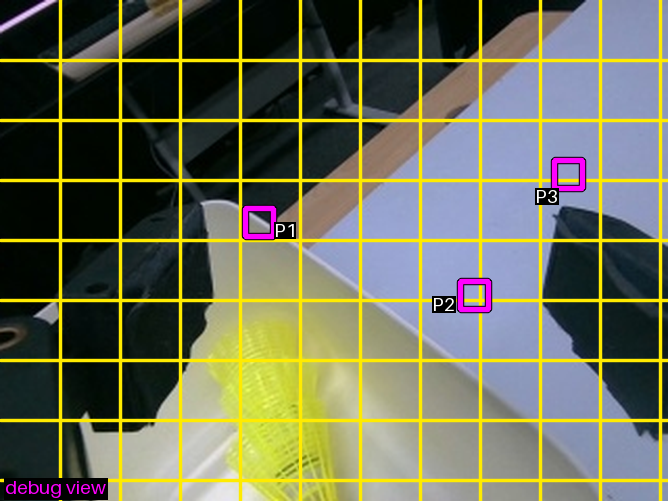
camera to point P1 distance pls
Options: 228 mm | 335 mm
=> 228 mm
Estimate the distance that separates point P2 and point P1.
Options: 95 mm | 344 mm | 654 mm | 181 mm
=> 181 mm
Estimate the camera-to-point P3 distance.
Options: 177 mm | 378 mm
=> 378 mm
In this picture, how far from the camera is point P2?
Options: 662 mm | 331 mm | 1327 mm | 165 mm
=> 331 mm
